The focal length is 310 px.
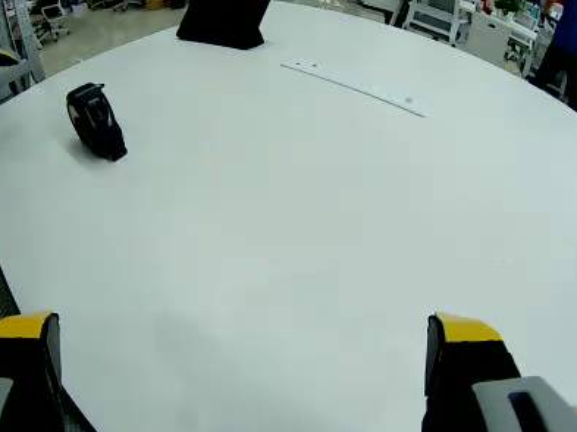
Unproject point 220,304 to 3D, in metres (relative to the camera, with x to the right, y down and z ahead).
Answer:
(-0.054, 0.075, 0.250)

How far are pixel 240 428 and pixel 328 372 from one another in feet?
0.256

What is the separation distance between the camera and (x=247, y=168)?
0.362 metres

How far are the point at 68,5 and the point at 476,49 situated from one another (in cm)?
569.4

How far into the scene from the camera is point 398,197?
351mm

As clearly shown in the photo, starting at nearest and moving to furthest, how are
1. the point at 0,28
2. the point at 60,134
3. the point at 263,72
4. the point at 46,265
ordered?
the point at 46,265 → the point at 60,134 → the point at 263,72 → the point at 0,28

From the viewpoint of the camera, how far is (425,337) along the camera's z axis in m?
0.243

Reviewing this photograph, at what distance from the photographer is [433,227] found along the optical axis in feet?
1.067

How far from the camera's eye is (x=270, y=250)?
0.290 m

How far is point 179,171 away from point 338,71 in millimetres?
397

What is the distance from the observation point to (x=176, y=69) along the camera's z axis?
0.539 meters

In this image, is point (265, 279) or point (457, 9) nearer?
point (265, 279)

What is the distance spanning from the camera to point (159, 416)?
0.182 metres

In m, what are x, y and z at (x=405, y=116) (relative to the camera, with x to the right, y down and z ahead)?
(0.200, -0.156, 0.475)

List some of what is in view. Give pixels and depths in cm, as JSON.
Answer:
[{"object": "tape measure", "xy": [94, 124], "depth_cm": 31.3}]

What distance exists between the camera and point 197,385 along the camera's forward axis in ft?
0.668

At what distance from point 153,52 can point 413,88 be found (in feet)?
1.924

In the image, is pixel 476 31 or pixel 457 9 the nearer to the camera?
pixel 457 9
